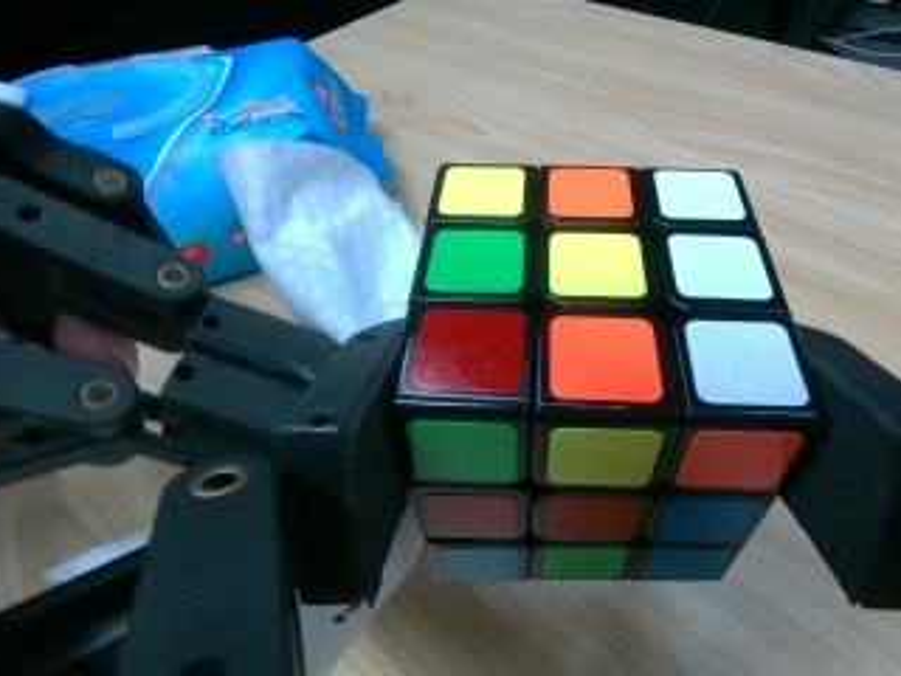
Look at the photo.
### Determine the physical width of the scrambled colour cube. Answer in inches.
1.9

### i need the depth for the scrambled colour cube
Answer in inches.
2.8

